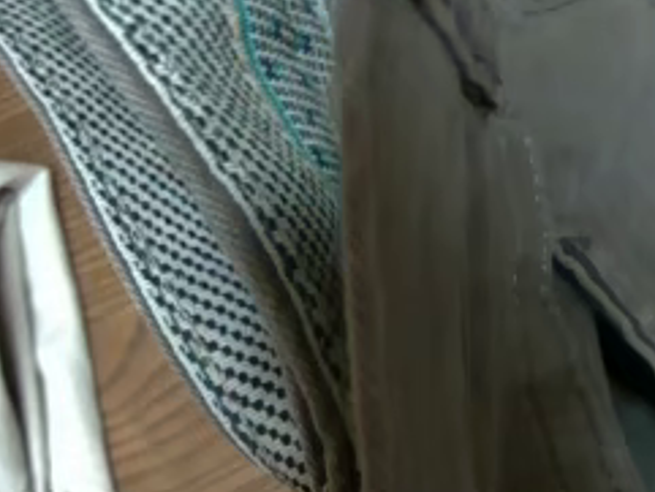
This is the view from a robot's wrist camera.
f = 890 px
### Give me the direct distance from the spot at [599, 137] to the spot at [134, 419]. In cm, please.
It's about 20.6 cm.

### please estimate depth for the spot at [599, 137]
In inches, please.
The camera is 10.8 in from the spot at [599, 137].

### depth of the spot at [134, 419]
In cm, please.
It's about 35.1 cm away.

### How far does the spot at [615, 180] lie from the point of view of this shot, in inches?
Its depth is about 10.7 in.

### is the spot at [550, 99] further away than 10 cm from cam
yes

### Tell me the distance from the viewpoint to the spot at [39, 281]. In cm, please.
Looks like 35.3 cm.

